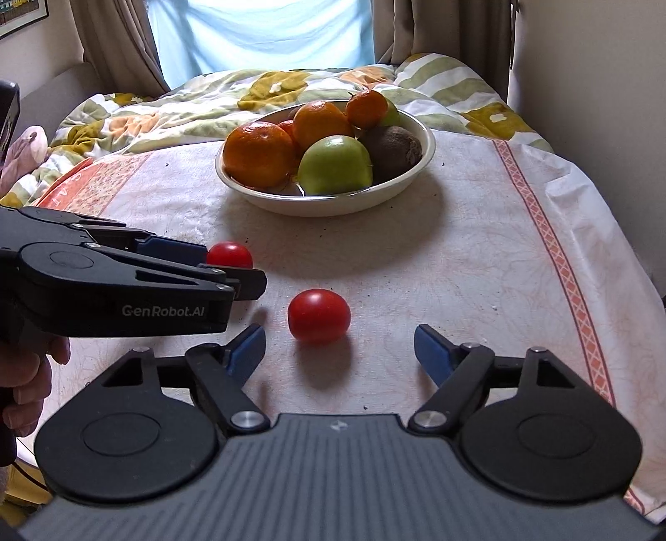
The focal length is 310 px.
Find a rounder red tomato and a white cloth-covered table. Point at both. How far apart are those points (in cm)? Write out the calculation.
Rounder red tomato: pixel (319, 316), depth ≈ 15.7 cm
White cloth-covered table: pixel (479, 258), depth ≈ 20.4 cm
Offset in the image plane ≈ 11.4 cm
Depth offset = 20.4 - 15.7 = 4.7 cm
Total distance = sqrt(offset in the image plane^2 + depth offset^2) = sqrt(11.4^2 + 4.7^2) = 12.3 cm
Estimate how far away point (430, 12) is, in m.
0.868
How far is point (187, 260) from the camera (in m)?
0.183
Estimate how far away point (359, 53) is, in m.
1.273
